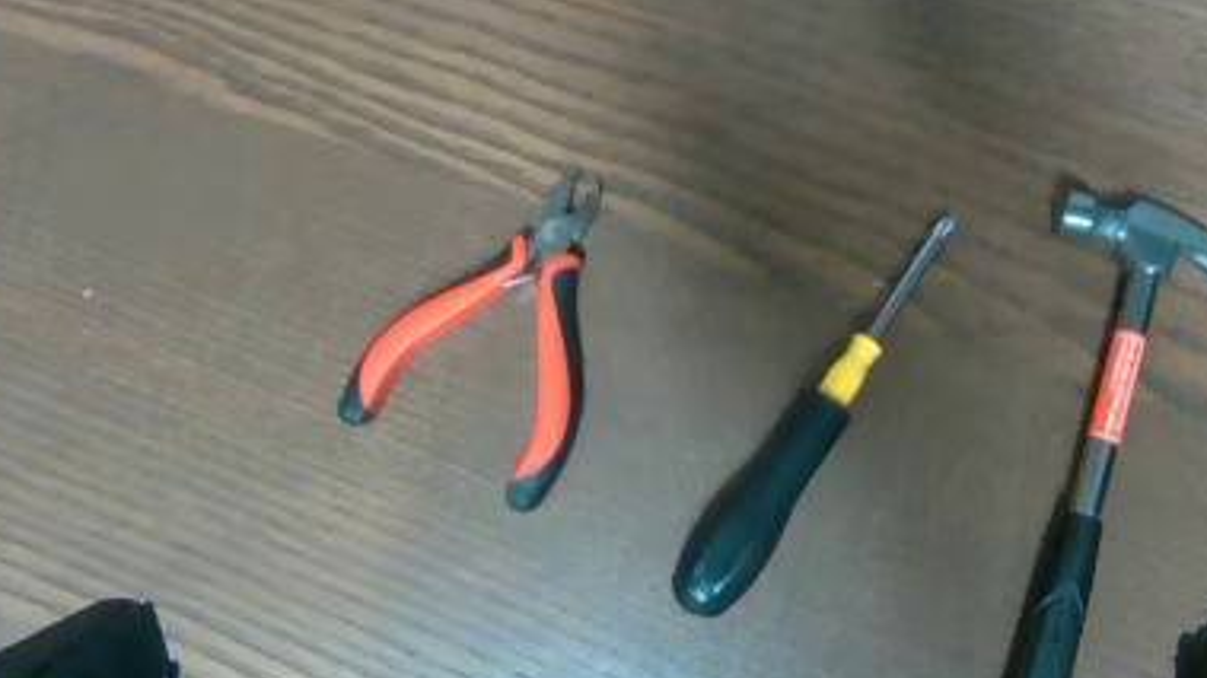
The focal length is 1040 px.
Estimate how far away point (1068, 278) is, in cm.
33.9
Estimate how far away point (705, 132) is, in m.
0.357
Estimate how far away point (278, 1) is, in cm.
37.6
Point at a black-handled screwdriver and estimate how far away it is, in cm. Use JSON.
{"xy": [737, 536], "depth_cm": 31.3}
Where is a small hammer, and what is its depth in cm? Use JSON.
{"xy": [1154, 237], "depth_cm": 33.1}
